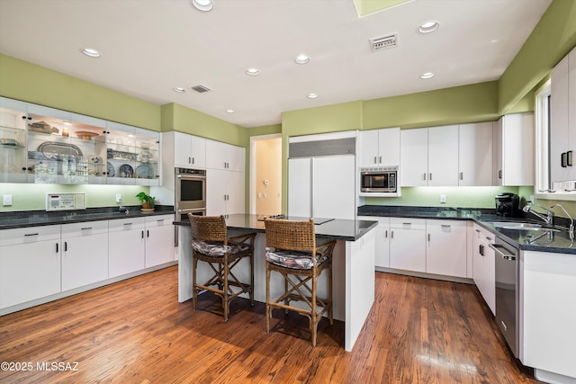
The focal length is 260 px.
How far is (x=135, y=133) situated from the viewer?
4070 millimetres

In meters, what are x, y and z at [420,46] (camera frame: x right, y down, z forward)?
(1.34, -1.47, 2.62)

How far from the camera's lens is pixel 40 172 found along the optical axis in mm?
3055

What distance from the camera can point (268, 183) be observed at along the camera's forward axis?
257 inches

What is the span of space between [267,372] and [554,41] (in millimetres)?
3209

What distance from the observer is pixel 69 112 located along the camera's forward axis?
3322 millimetres

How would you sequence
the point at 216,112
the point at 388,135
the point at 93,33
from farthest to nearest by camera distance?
the point at 216,112 → the point at 388,135 → the point at 93,33

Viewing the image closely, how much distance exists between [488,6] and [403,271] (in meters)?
3.25

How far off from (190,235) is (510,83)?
4.06m

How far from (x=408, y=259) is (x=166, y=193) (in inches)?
157

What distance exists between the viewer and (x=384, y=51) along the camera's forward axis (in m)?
2.72

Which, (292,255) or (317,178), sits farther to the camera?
(317,178)

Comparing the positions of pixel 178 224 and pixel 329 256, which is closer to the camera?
pixel 329 256

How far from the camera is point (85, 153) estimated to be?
3498 millimetres

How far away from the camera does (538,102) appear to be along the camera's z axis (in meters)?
2.96

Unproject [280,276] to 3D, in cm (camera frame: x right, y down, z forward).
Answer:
(-8, 86, 264)

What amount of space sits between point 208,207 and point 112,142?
1862 mm

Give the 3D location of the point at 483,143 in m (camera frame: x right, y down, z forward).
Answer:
(2.80, -0.70, 3.72)

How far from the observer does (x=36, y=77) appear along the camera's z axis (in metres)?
3.02

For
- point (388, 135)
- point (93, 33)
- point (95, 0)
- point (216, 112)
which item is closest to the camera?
point (95, 0)

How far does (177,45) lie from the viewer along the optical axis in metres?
2.60

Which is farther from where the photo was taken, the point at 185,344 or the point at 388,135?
the point at 388,135

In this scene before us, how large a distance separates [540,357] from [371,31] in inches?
110
